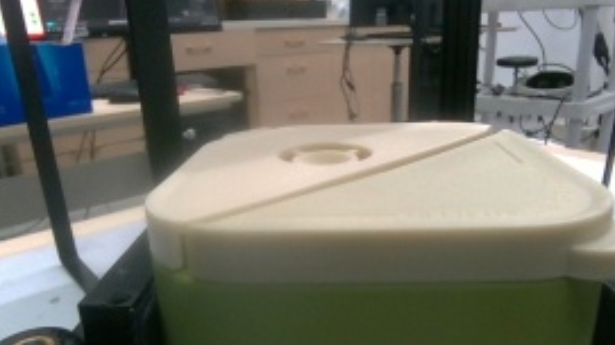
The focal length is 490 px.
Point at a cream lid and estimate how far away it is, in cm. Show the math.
Location: (398, 203)
Opposite edges: (146, 206), (611, 199)
Size in the image = √((611 − 146)² + (206 − 199)²) = 465 px
Physical size ≈ 4.7 cm
Distance = focal length × physical size / size in the image = 490 × 4.7 / 465 = 5.0 cm
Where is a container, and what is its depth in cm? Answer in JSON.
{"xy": [384, 255], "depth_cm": 4.5}
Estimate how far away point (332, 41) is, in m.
3.037
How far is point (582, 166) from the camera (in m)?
0.508
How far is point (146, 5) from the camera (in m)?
0.139
